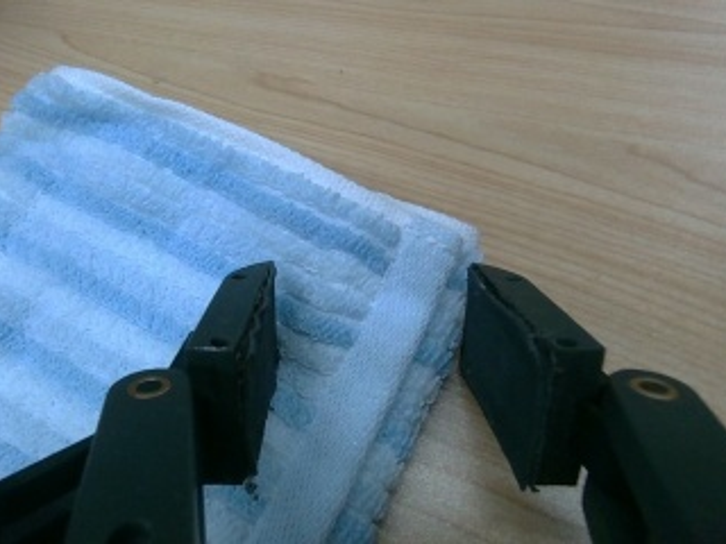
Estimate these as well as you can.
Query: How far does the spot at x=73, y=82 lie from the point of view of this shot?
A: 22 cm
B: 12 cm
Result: B
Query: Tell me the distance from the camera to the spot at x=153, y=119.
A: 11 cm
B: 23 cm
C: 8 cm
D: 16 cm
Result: A
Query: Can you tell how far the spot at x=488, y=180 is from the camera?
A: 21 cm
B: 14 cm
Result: B
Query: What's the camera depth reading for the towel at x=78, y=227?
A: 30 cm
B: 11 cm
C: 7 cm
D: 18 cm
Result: B
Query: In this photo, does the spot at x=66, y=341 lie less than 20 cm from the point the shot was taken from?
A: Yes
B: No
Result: A
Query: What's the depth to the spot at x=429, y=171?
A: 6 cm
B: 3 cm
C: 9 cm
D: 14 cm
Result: D
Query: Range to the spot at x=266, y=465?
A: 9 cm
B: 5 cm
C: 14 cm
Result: A
